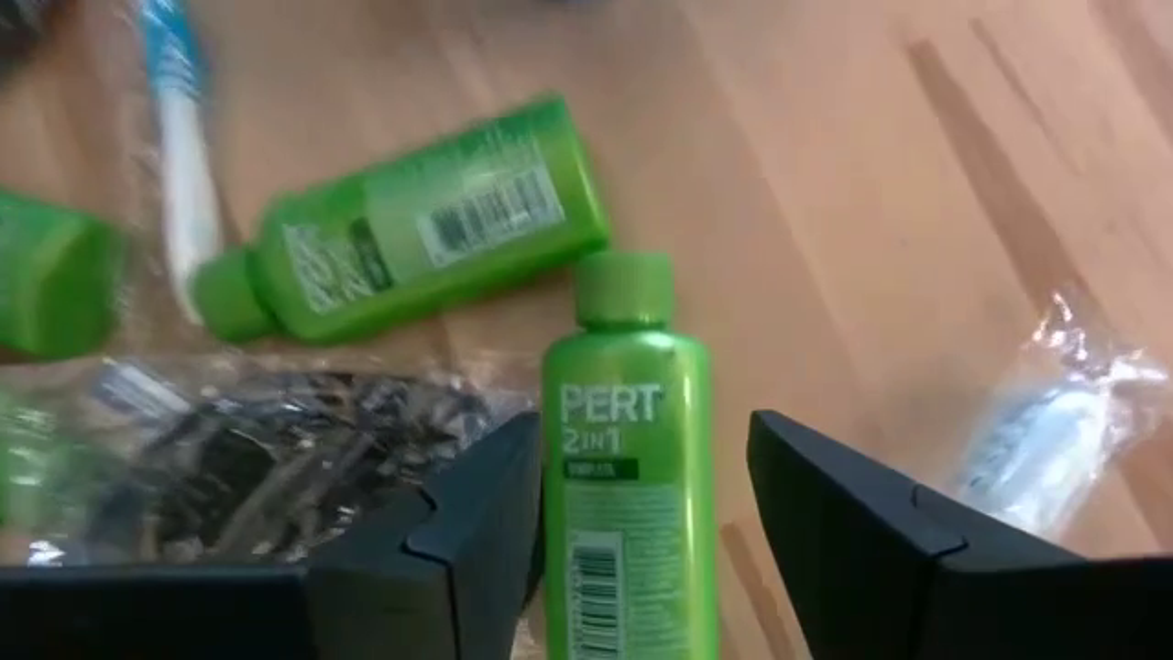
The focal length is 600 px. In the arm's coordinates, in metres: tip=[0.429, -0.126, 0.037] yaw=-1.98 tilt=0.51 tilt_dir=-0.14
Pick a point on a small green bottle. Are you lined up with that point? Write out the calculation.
Small green bottle: at (624, 495)
Going straight down, the gripper lands at: (654, 431)
Gap right in the picture: about -0.006 m
Gap up in the picture: about -0.012 m
Picture right, in the arm's axes = (cos(yaw), sin(yaw)) = (cos(-1.98), sin(-1.98)) = (-0.398, -0.917)
Picture up, in the arm's axes = (-sin(yaw), cos(yaw)) = (0.917, -0.398)
Move = gap right * picture right + gap up * picture up = -0.006 * (-0.398, -0.917) + (-0.012) * (0.917, -0.398) = (-0.009, 0.010) m
Target = tip + move = (0.429, -0.126) + (-0.009, 0.010) = (0.420, -0.116) m
Length of the move = sqrt((-0.009)^2 + 0.010^2) = 0.013 m
Lined up (within 0.02 m)? 0.013 < 0.02, so yes
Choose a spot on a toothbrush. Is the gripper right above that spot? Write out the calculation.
Toothbrush: at (175, 110)
Going straight down, the gripper lands at: (654, 431)
Gap right in the picture: about -0.129 m
Gap up in the picture: about 0.083 m
Picture right, in the arm's axes = (cos(yaw), sin(yaw)) = (cos(-1.98), sin(-1.98)) = (-0.398, -0.917)
Picture up, in the arm's axes = (-sin(yaw), cos(yaw)) = (0.917, -0.398)
Move = gap right * picture right + gap up * picture up = -0.129 * (-0.398, -0.917) + 0.083 * (0.917, -0.398) = (0.127, 0.085) m
Target = tip + move = (0.429, -0.126) + (0.127, 0.085) = (0.556, -0.041) m
Length of the move = sqrt(0.127^2 + 0.085^2) = 0.153 m
Lined up (within 0.02 m)? 0.153 >= 0.02, so no
